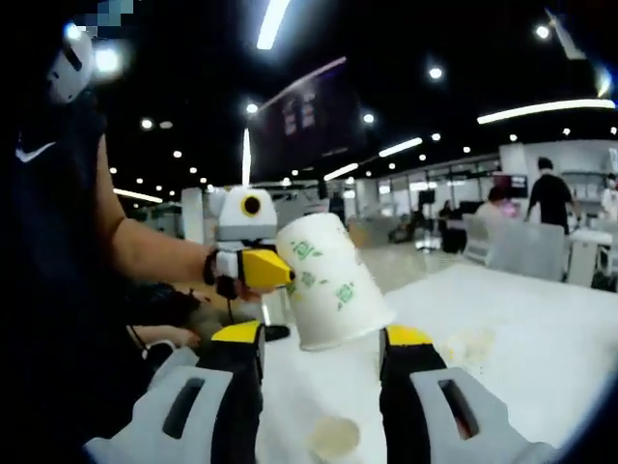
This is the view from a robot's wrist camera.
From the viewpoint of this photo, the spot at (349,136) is 20.9 inches away.
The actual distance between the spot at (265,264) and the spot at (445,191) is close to 229.1 inches.
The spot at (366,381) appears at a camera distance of 13.6 inches.
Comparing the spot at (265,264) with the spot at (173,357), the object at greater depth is the spot at (173,357).
